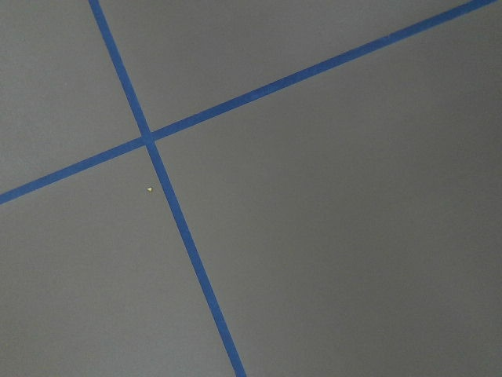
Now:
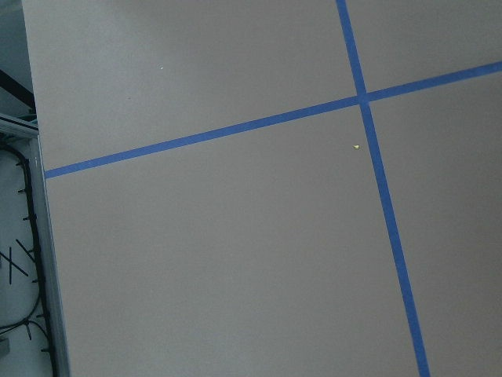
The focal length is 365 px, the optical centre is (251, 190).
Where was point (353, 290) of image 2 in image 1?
[172, 336]
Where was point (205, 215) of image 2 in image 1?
[9, 289]
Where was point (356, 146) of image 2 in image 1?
[149, 189]
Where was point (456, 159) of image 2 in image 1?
[245, 186]
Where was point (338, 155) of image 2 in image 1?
[134, 201]
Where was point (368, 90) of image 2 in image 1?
[152, 129]
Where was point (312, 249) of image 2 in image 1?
[125, 302]
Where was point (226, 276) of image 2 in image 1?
[43, 349]
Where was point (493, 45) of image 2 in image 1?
[261, 67]
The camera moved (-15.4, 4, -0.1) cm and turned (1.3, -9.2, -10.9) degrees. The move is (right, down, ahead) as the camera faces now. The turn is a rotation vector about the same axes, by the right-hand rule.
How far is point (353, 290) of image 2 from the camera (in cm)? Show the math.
Match in image 1: (172, 336)
Lens distortion: small
Without the rotation = (172, 336) rotated by (-1.3, 9.2, 10.9) degrees = (205, 330)
Disparity in x = 205 - 353 = -148 px
Pixels from centre = 205 - 251 = -46 px
Depth = (focal length * move right - pixels from centre * move ahead) / disparity = (365 * (-15.4) - (-46) * (-0.1)) / (-148) = (-5621 - 4.6) / (-148) = -5625.6 / (-148) = 38.0 cm
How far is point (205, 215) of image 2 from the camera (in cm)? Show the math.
Match in image 1: (9, 289)
Lens distortion: small
Without the rotation = (9, 289) rotated by (-1.3, 9.2, 10.9) degrees = (71, 250)
Disparity in x = 71 - 205 = -134 px
Pixels from centre = 71 - 251 = -180 px
Depth = (focal length * move right - pixels from centre * move ahead) / disparity = (365 * (-15.4) - (-180) * (-0.1)) / (-134) = (-5621 - 18) / (-134) = -5639 / (-134) = 42.1 cm
